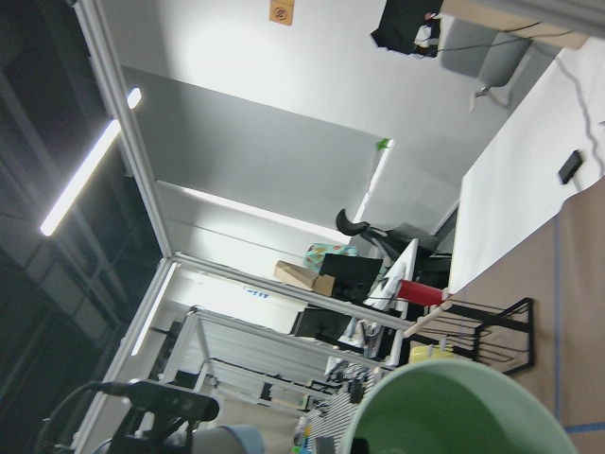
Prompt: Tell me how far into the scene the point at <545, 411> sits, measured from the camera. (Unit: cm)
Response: 17.2 centimetres

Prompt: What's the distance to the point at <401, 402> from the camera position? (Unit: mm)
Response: 209 millimetres

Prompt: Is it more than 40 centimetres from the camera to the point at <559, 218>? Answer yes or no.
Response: yes

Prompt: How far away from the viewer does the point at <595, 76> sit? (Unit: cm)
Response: 106.5 centimetres

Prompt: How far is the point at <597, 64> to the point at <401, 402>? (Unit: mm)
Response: 1194 millimetres

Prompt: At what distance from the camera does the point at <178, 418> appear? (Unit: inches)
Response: 15.5 inches

